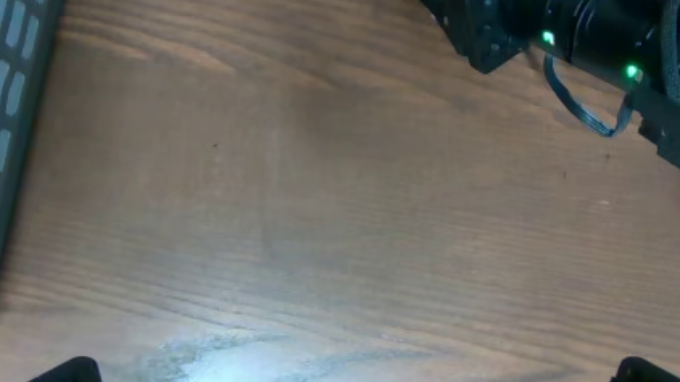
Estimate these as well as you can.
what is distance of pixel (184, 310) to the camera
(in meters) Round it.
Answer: About 0.37 m from the camera.
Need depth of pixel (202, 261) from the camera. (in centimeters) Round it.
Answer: Pixel (202, 261) sits about 38 cm away.
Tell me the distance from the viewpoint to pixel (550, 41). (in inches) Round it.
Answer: Roughly 11 in.
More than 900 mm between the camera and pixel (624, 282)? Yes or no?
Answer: No
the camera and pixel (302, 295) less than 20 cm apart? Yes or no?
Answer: No
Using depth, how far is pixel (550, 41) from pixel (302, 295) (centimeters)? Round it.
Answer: Looks like 23 cm.
